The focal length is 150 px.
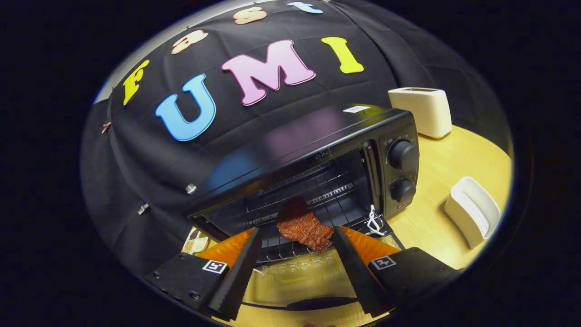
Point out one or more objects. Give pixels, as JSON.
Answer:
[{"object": "wooden table", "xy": [454, 163]}, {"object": "white holder", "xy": [472, 211]}, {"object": "wire rack", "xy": [317, 186]}, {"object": "white toaster", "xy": [422, 111]}, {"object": "door handle", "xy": [317, 303]}]

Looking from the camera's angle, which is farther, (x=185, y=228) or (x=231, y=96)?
(x=185, y=228)

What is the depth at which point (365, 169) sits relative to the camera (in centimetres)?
14.8

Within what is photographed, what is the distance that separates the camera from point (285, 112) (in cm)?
61.8

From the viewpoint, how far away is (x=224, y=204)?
0.153 m

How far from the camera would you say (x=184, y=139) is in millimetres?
563

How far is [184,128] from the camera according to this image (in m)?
0.546

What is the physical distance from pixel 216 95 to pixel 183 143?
309 mm

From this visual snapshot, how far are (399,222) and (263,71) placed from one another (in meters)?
0.757

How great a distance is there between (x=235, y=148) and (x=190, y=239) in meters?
0.488

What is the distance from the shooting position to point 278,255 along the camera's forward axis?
197 millimetres

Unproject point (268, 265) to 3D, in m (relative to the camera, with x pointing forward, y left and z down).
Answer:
(0.219, 0.049, 0.205)

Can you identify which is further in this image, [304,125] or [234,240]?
[304,125]

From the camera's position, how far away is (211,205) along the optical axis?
15.2 centimetres

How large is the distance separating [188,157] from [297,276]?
726mm

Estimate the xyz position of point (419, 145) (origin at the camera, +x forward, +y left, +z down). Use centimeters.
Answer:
(33.1, -38.4, -8.5)

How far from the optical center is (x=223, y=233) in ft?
0.648

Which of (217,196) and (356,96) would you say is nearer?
(217,196)
